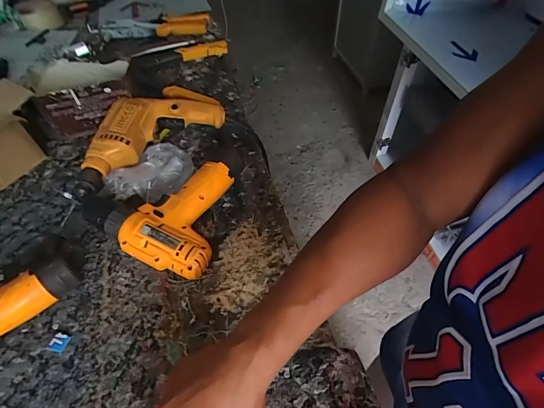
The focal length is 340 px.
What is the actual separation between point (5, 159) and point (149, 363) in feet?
1.314

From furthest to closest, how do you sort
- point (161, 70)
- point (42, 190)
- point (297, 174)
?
point (297, 174) → point (161, 70) → point (42, 190)

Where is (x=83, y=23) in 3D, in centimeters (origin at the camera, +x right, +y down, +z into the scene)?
(-48.5, -46.4, 86.2)

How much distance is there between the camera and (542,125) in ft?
0.719

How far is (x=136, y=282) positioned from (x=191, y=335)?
0.106 m

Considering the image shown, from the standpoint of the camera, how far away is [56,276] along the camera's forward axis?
15.75 inches

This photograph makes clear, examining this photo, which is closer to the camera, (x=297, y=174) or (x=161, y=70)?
(x=161, y=70)

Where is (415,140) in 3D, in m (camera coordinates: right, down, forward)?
(0.686, -0.305, 1.604)

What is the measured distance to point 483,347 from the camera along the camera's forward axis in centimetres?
26.7

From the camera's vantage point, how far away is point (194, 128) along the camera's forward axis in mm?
606

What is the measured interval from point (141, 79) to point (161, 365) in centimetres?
52.4

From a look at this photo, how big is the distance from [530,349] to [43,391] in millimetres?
454

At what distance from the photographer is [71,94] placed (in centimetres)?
54.0

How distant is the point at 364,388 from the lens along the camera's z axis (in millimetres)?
363

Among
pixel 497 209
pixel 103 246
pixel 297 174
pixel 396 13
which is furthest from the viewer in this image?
pixel 297 174

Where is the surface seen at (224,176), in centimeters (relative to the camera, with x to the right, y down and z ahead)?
(-6.9, -4.0, 48.9)

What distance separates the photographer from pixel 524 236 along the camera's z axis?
236 millimetres

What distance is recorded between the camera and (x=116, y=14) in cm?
89.6

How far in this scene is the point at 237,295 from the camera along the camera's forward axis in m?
0.434

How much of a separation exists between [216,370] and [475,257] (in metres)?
0.236

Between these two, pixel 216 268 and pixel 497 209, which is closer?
pixel 497 209

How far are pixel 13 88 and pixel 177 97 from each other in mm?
254

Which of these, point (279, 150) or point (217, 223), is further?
point (279, 150)
